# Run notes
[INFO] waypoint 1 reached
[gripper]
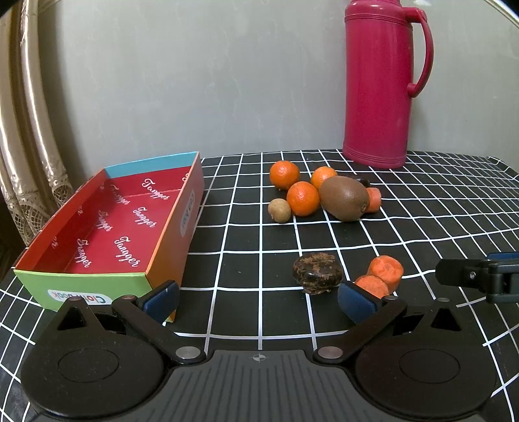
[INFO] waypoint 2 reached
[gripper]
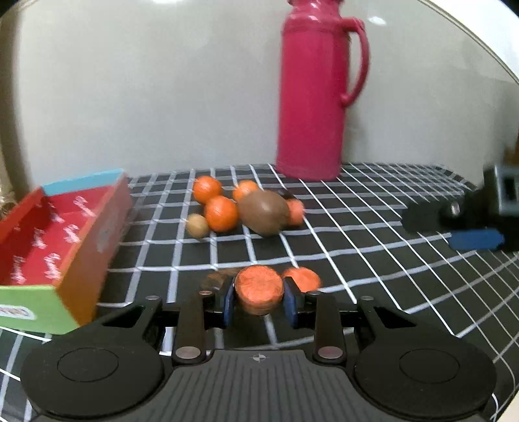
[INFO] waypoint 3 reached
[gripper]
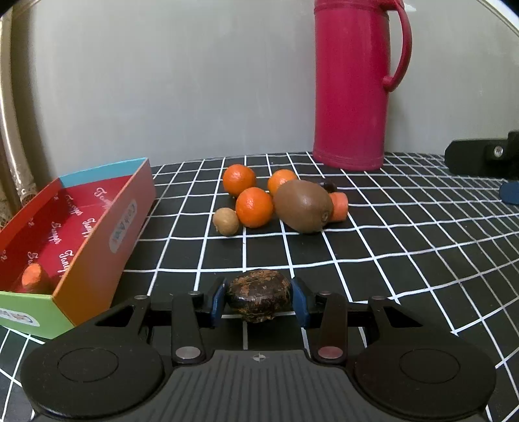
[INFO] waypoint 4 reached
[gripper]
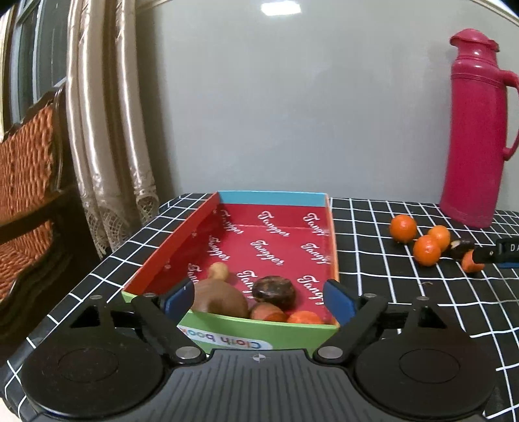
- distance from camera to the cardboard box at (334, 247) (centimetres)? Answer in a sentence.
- In camera coordinates, the cardboard box at (334, 247) has a depth of 22cm.
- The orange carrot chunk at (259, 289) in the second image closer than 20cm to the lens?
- Yes
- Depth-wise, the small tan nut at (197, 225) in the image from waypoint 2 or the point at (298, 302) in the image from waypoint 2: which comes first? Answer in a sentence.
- Between the small tan nut at (197, 225) in the image from waypoint 2 and the point at (298, 302) in the image from waypoint 2, the lens is nearest to the point at (298, 302) in the image from waypoint 2.
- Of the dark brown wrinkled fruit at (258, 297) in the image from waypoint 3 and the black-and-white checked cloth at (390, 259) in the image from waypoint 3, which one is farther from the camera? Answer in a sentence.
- Measured from the camera, the farther of the black-and-white checked cloth at (390, 259) in the image from waypoint 3 and the dark brown wrinkled fruit at (258, 297) in the image from waypoint 3 is the black-and-white checked cloth.
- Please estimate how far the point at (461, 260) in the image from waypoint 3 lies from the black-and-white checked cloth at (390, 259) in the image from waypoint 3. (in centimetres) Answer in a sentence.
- From the point at (461, 260) in the image from waypoint 3 to the black-and-white checked cloth at (390, 259) in the image from waypoint 3 it is 9cm.
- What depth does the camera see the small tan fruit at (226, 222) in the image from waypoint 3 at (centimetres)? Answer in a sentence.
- Measured from the camera, the small tan fruit at (226, 222) in the image from waypoint 3 is 23cm away.
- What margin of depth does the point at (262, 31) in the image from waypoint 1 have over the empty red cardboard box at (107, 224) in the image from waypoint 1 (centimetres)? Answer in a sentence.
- The difference in camera distance, the point at (262, 31) in the image from waypoint 1 minus the empty red cardboard box at (107, 224) in the image from waypoint 1, is 7cm.
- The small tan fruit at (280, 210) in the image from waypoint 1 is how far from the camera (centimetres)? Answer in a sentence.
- From where the picture was taken, the small tan fruit at (280, 210) in the image from waypoint 1 is about 27cm away.
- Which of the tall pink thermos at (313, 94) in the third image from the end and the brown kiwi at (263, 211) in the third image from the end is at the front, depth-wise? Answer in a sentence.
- Of the tall pink thermos at (313, 94) in the third image from the end and the brown kiwi at (263, 211) in the third image from the end, the lower depth value goes to the brown kiwi.
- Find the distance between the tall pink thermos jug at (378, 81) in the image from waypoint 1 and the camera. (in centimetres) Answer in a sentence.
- The tall pink thermos jug at (378, 81) in the image from waypoint 1 appears at a camera distance of 32cm.
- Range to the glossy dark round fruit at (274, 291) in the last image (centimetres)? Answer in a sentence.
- Seen from the camera, the glossy dark round fruit at (274, 291) in the last image lies at a depth of 21cm.
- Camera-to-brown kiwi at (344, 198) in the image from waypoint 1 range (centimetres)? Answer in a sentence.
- The brown kiwi at (344, 198) in the image from waypoint 1 sits 25cm from the camera.
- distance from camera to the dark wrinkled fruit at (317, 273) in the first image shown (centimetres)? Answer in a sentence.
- The camera is separated from the dark wrinkled fruit at (317, 273) in the first image shown by 18cm.
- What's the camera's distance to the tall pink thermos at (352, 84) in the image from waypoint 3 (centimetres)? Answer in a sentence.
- The z-distance from the camera to the tall pink thermos at (352, 84) in the image from waypoint 3 is 30cm.
